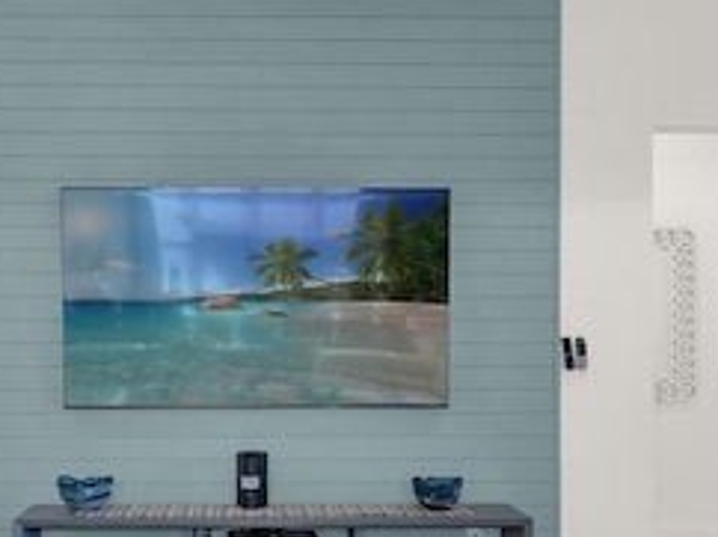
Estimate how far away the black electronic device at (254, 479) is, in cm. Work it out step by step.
Endpoints: (252, 450), (252, 509)
True span ≈ 25.9 cm
Span in pixels = 509 - 450 = 59 px
Focal length ≈ 1140 px
Distance from the camera = focal length · true span / span in pixels = 1140 · 25.9 / 59 = 500.4 cm
